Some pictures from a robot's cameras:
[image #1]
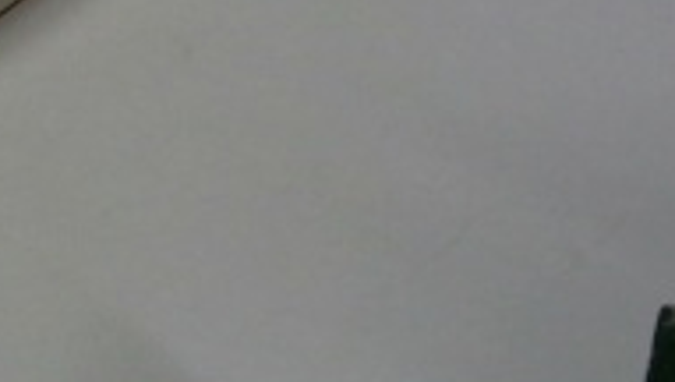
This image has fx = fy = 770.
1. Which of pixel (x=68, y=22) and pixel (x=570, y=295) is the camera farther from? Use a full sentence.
Out of pixel (x=68, y=22) and pixel (x=570, y=295), the one further from the camera is pixel (x=68, y=22).
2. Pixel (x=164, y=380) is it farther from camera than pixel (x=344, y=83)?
no
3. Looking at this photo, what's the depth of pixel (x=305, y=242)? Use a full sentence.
Seen from the camera, pixel (x=305, y=242) lies at a depth of 0.139 metres.
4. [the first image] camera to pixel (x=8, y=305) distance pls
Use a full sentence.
The camera depth at pixel (x=8, y=305) is 0.132 metres.
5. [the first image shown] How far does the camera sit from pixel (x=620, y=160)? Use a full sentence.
Pixel (x=620, y=160) sits 0.148 metres from the camera.
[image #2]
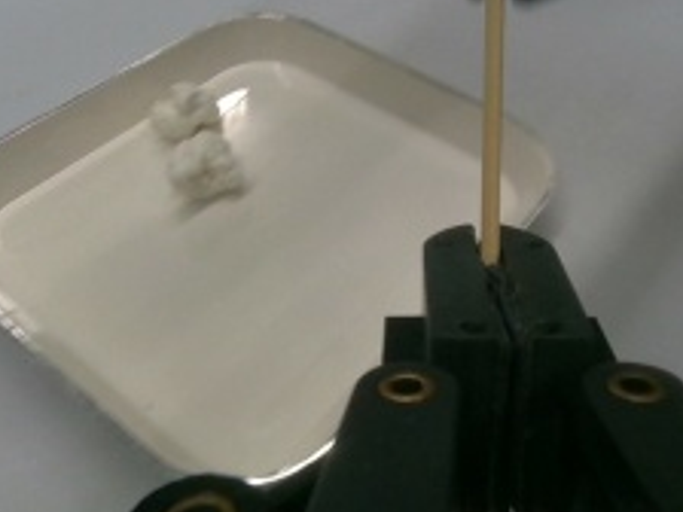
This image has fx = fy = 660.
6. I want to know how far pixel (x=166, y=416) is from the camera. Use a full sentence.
The distance from the camera to pixel (x=166, y=416) is 0.174 metres.
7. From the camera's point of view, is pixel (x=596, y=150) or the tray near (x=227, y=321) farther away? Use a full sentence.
Out of the tray near (x=227, y=321) and pixel (x=596, y=150), the one further from the camera is pixel (x=596, y=150).
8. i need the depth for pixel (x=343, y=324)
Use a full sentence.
From the lens, pixel (x=343, y=324) is about 0.188 metres away.
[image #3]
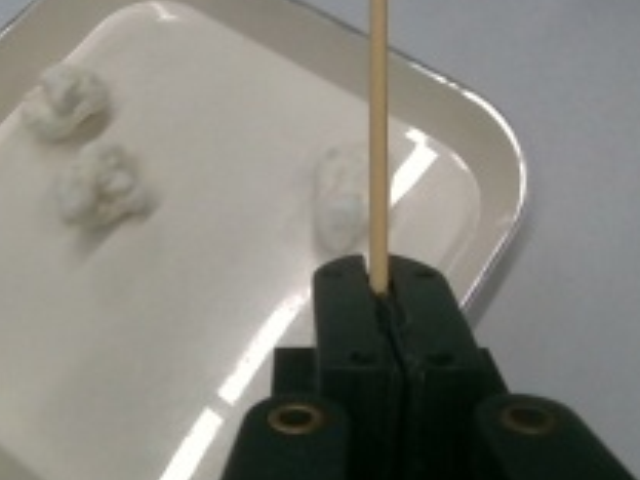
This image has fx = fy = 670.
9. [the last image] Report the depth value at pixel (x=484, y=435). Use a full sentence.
Looking through the camera, pixel (x=484, y=435) is about 0.068 metres away.
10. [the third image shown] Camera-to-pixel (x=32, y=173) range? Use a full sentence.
The range from the camera to pixel (x=32, y=173) is 0.189 metres.
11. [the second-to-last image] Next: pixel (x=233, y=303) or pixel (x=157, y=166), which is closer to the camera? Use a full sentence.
Between pixel (x=157, y=166) and pixel (x=233, y=303), the nearer to the camera turns out to be pixel (x=233, y=303).
